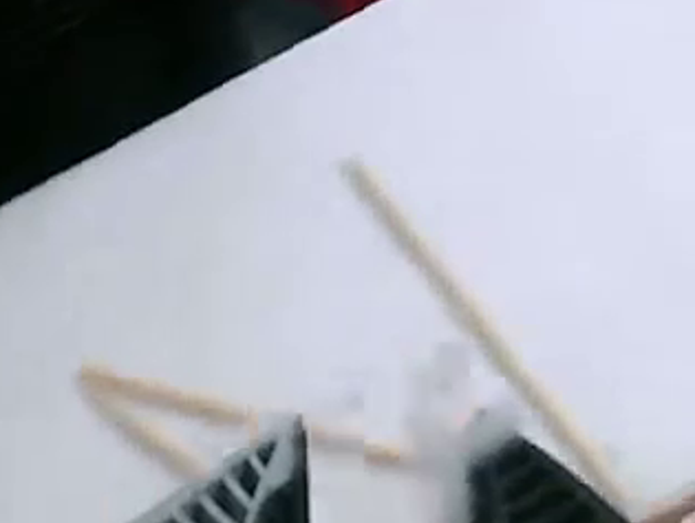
real distance pixel column 54, row 413 to pixel column 268, row 107 (mm) = 165
real distance pixel column 596, row 190 to pixel column 208, row 126 (mm) = 174
real distance pixel column 5, row 442 to pixel column 329, row 442 (mm) = 126
pixel column 596, row 190 z-depth (mm) = 414
pixel column 268, row 107 z-depth (mm) = 455
pixel column 208, row 126 vs pixel column 329, row 442 nearer camera = pixel column 329, row 442
pixel column 5, row 442 depth (mm) = 385
